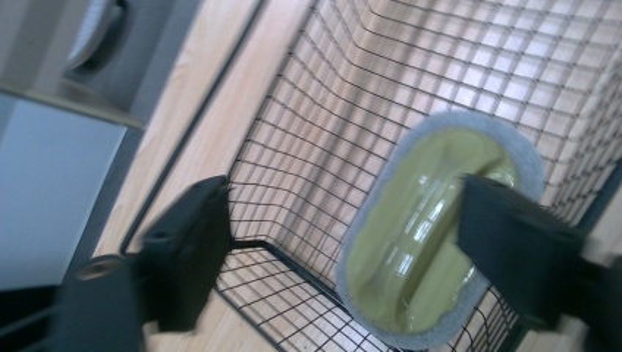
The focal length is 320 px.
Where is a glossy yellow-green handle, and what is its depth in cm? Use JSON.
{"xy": [408, 269], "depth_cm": 15.6}
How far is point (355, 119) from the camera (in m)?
0.231
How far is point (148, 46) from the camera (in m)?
1.413
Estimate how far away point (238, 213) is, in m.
0.269
